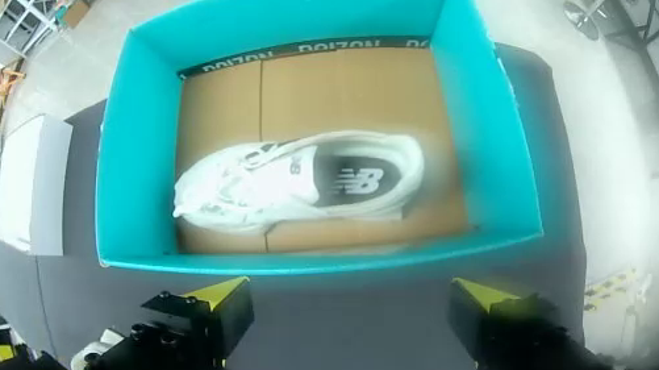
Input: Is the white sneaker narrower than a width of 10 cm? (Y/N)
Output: Y
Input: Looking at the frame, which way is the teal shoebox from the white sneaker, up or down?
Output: up
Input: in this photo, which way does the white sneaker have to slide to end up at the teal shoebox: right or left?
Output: right
